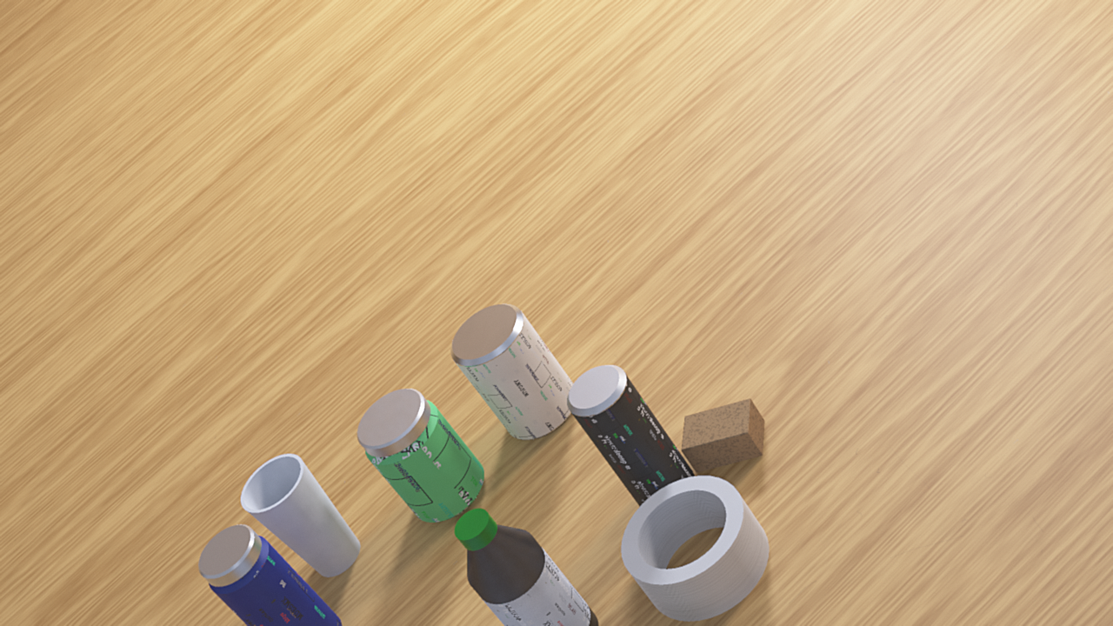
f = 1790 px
what is distance of the cup at (300, 515) to the camera
Report lengths in m. Reply in plain English. -> The depth is 1.57 meters.
How far back from the lens is the jar at (420, 456)? Report lengths in m. Reply in plain English. -> The jar at (420, 456) sits about 1.55 meters away.
Quick one: depth of the box at (723, 436)? Report lengths in m. Reply in plain English. -> Close to 1.45 meters.
I'd like the distance from the camera to the point at (679, 612). Report lengths in m. Reply in plain English. -> 1.37 meters.
Of the point at (738, 96) and the point at (263, 616), which has the smaller depth? Reply in plain English. -> The point at (263, 616) is nearer.
What's the camera's distance to the point at (549, 391)? Report lengths in m. Reply in plain English. -> It's 1.59 meters away.
What is the distance between the camera and the point at (631, 418)? Report lengths in m. Reply in plain English. -> 1.41 meters.
Which is at less depth: the point at (756, 532) or the point at (774, 224)? Reply in plain English. -> The point at (756, 532) is closest.
